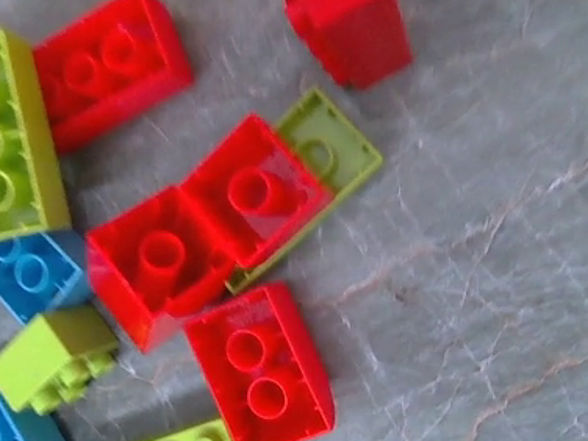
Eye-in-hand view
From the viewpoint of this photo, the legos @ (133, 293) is 16.6 cm away.
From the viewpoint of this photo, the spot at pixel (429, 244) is 19.6 cm away.
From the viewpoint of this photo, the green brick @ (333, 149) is 19.4 cm away.
